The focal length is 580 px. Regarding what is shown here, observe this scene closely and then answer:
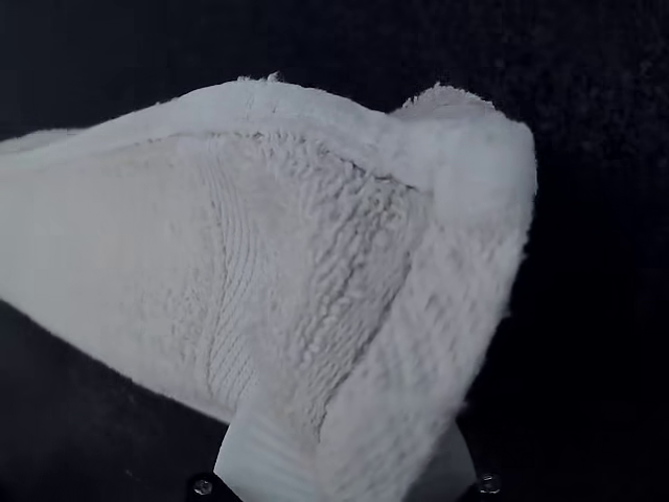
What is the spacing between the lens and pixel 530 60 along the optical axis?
0.125 metres

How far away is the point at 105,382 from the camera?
24.2 cm

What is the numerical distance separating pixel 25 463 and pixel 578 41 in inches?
15.92

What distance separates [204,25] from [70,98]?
10.6 cm

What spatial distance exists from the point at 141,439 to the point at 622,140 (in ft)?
0.711

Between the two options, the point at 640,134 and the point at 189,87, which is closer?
the point at 640,134

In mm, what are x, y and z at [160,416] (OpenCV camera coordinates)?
(-74, 63, 217)

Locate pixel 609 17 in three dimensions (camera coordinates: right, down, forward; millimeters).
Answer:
(64, -58, 111)

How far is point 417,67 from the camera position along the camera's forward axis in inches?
5.62

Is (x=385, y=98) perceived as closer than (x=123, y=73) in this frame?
Yes

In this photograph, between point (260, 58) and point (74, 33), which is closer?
point (260, 58)

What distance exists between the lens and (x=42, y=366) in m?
0.287

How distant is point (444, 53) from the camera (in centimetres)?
13.8

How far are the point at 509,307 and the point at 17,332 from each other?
30.2cm

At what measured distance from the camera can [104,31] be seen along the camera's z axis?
0.232 m

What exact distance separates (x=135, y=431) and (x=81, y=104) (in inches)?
6.12

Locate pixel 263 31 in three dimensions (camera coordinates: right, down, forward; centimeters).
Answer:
(-2.5, -7.4, 17.2)

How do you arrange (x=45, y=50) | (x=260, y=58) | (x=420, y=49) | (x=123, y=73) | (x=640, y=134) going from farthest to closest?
(x=45, y=50), (x=123, y=73), (x=260, y=58), (x=420, y=49), (x=640, y=134)

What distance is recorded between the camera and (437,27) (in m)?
0.138

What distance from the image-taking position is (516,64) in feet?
0.417

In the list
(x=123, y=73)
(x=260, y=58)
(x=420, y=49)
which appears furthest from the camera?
(x=123, y=73)

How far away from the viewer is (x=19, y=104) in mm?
295

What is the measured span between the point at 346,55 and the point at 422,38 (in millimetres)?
24
